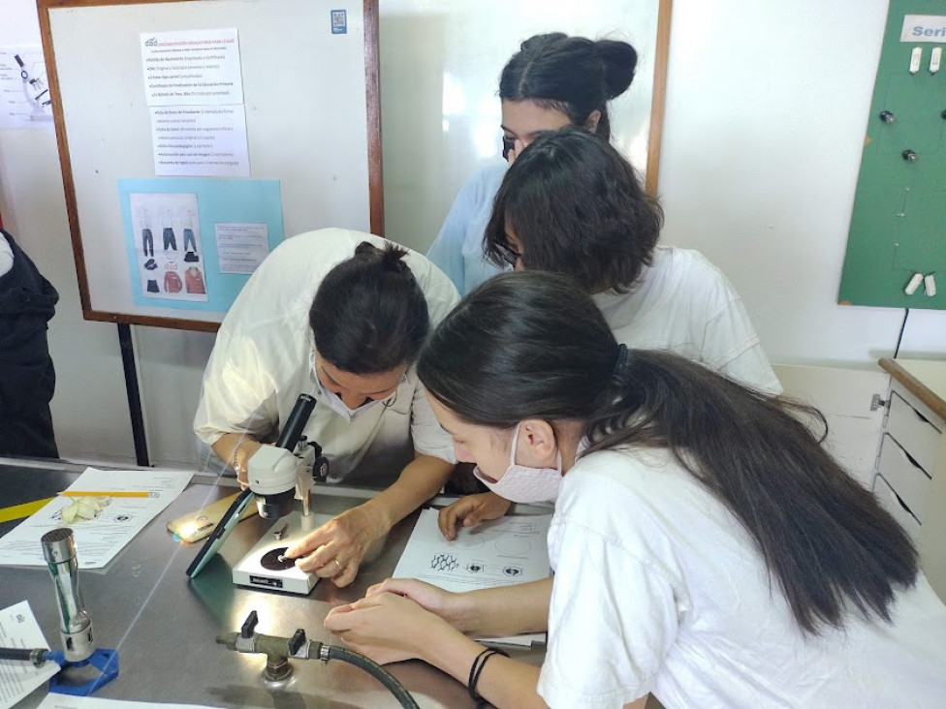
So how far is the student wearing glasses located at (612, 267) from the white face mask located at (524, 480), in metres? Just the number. 0.42
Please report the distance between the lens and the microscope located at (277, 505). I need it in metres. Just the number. 1.32
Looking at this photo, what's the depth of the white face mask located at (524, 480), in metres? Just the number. 1.26
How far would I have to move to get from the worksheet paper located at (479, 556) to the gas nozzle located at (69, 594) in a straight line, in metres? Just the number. 0.59
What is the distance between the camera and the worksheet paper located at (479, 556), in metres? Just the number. 1.42
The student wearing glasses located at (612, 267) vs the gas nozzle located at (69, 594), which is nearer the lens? gas nozzle
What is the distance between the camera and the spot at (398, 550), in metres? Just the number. 1.45
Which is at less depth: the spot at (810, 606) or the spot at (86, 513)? spot at (810, 606)
